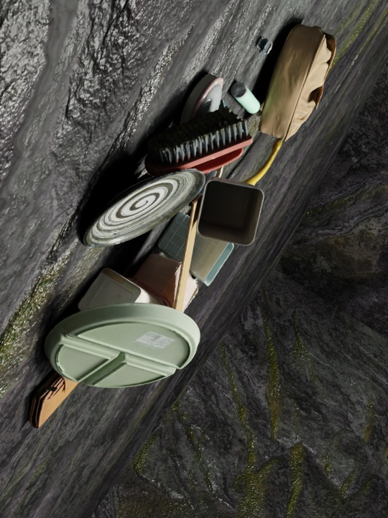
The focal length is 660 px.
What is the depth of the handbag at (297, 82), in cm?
119.6
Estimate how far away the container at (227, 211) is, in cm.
103.5
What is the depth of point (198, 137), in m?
0.845
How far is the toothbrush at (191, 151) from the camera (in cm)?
91.0
